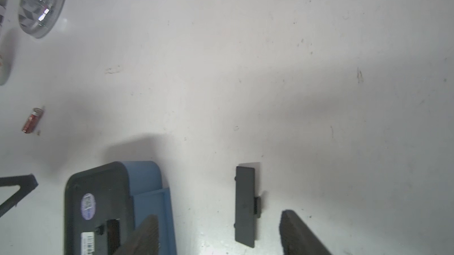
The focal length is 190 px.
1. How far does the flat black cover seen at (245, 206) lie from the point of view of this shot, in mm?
148 mm.
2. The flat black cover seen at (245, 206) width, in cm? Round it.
2 cm.
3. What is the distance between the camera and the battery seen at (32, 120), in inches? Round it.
12 in.
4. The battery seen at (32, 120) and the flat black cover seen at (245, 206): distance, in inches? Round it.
14 in.
